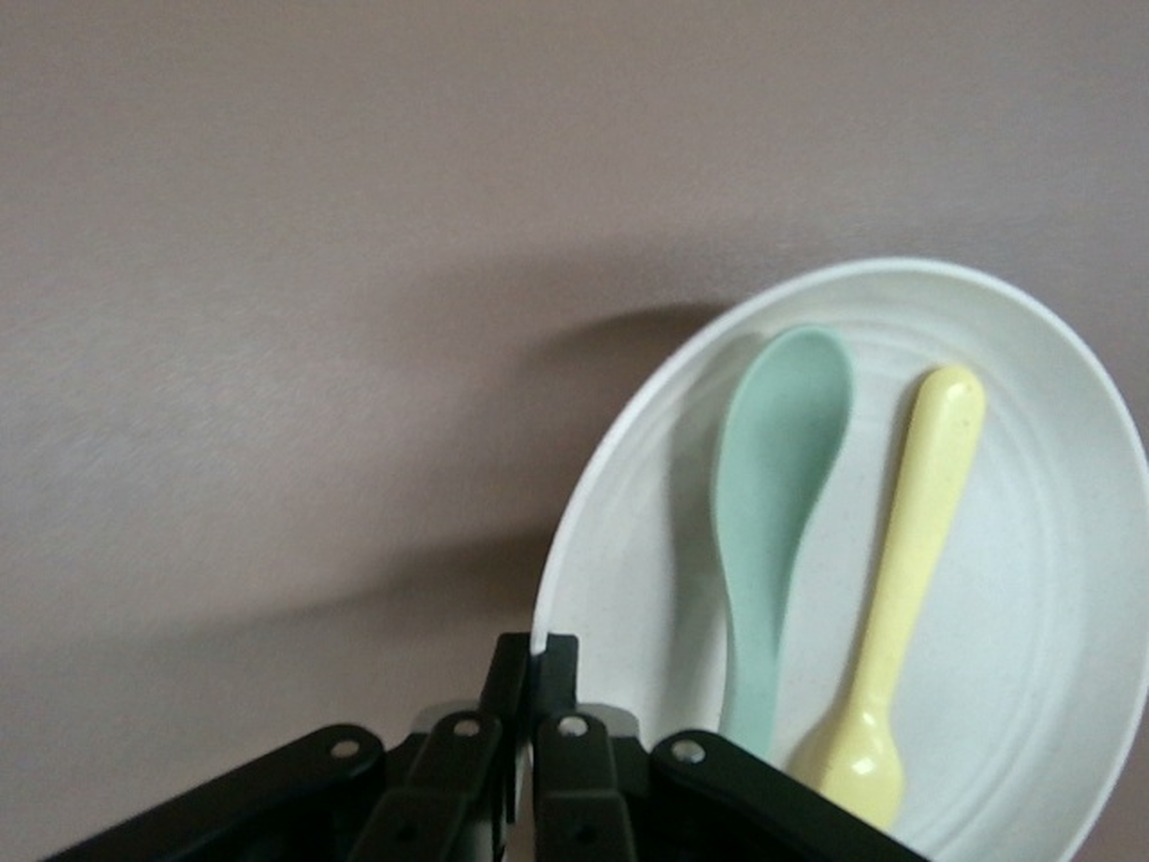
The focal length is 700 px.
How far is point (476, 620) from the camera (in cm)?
21.5
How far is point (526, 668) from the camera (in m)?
0.148
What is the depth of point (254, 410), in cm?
19.7
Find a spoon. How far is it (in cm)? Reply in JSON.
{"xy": [792, 403], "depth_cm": 19.5}
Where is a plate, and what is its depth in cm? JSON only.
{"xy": [1024, 681], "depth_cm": 23.5}
